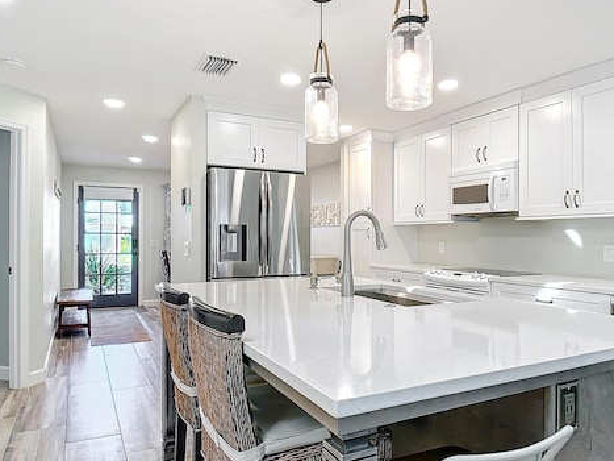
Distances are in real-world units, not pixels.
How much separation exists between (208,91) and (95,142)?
9.55ft

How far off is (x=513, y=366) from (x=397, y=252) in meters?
4.19

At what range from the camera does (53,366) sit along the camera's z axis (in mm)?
4333

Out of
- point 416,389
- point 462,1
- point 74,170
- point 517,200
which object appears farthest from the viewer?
point 74,170

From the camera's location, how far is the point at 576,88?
3.20m

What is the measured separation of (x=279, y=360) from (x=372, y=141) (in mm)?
4254

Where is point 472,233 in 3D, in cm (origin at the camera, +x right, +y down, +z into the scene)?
(170, 4, 455)

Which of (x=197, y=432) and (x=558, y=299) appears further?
(x=558, y=299)

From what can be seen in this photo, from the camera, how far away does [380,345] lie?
120 centimetres

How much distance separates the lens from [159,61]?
3180 mm

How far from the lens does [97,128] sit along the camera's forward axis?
5.22 m

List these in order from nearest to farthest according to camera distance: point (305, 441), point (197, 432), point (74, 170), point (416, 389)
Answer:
1. point (416, 389)
2. point (305, 441)
3. point (197, 432)
4. point (74, 170)

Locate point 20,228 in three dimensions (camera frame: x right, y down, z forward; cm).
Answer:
(-234, -1, 386)

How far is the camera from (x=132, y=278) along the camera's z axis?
26.6 feet

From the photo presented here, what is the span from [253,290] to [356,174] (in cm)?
308

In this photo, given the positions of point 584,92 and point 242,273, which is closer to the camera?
point 584,92

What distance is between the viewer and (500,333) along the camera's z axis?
1.32 metres

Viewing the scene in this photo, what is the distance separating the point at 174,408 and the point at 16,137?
2765 mm

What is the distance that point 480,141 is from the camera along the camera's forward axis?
4.01 meters

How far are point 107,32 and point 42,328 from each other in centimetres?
267

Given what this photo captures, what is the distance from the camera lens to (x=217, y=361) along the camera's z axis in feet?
3.75

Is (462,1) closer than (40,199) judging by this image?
Yes

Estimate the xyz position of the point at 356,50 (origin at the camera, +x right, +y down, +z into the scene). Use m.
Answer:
(0.32, -1.15, 2.91)
